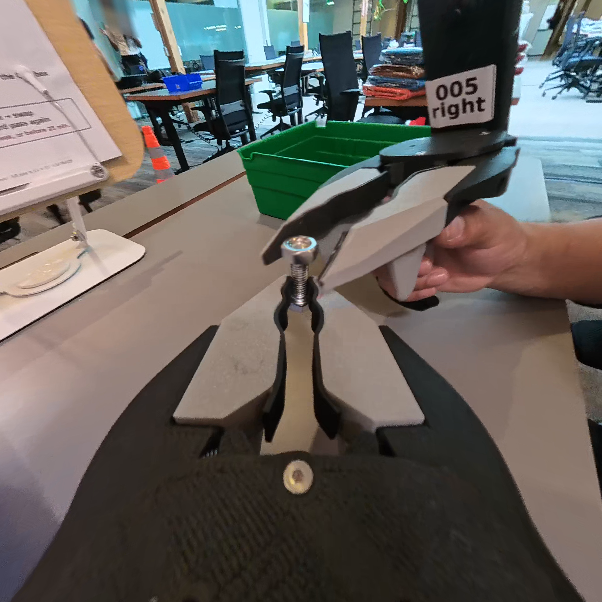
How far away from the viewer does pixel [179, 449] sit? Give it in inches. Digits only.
2.3
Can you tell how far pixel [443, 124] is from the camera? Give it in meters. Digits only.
0.174
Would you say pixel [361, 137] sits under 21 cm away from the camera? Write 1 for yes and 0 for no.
0
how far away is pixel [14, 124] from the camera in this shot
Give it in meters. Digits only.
0.234
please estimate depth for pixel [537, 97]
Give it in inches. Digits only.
170.7
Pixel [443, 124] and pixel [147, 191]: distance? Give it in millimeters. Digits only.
609
